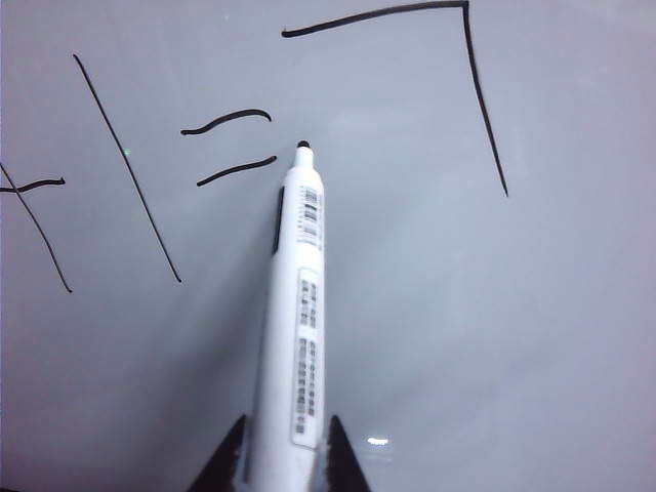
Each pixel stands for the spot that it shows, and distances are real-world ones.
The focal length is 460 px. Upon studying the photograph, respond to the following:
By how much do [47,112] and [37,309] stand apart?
0.435 feet

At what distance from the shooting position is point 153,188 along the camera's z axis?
20.8 cm

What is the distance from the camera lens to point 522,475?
24.5cm

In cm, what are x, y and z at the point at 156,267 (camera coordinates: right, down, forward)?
(-8.9, 1.1, 23.3)

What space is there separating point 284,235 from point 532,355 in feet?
0.449

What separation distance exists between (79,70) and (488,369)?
0.702ft

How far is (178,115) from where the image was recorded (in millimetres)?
185

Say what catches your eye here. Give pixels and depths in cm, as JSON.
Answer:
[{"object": "answer", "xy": [468, 41], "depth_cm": 14.5}, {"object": "marker pen", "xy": [296, 306], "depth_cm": 10.6}]

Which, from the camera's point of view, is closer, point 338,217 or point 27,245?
point 338,217

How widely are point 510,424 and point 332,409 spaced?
91 mm

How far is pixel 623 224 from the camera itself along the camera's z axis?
0.533 feet

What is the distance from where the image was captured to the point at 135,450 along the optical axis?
0.337 meters

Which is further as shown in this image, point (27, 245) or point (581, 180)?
point (27, 245)

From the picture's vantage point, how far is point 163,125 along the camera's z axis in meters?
0.189

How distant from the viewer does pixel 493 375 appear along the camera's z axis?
214 millimetres

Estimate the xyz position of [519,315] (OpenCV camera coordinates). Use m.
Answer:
(0.076, 0.029, 0.193)

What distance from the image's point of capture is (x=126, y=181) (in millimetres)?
210
